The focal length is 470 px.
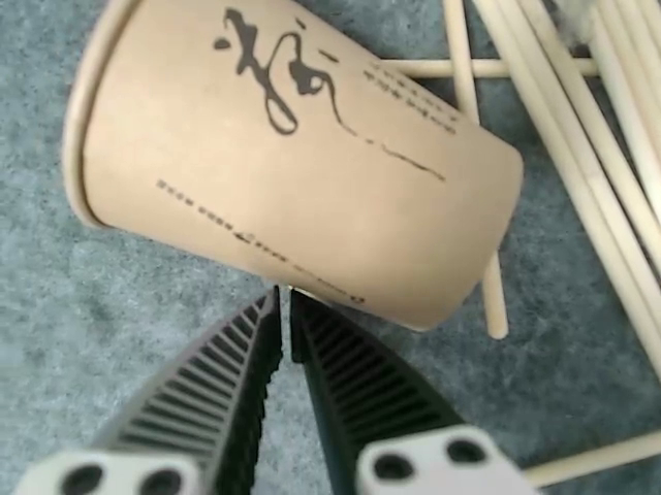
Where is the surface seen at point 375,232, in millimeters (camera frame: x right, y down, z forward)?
(9, -4, 96)

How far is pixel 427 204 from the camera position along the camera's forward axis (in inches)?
3.77

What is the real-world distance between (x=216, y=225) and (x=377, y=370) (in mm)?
45

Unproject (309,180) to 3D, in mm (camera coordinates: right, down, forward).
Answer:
(-4, -14, 93)

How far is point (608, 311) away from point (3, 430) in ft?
0.644

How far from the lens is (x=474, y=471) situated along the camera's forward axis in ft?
0.231

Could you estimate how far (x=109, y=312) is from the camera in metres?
0.150

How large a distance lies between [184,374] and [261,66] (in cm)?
6.4

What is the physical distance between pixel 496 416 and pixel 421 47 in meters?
0.114

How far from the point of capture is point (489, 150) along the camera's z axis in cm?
10.2

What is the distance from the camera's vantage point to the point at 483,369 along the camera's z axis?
142 millimetres

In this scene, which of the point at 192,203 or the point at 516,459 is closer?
the point at 192,203

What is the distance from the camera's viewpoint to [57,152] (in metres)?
0.150

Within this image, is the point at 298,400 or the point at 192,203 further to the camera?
the point at 298,400

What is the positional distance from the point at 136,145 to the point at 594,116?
0.120 meters

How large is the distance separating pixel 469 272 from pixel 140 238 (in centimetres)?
10.2

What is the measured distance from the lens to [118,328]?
150 mm

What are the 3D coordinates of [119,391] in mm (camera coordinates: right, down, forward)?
(-68, 45, 151)

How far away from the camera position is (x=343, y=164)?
9.3cm

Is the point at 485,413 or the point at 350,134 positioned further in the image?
the point at 485,413

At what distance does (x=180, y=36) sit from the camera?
88mm
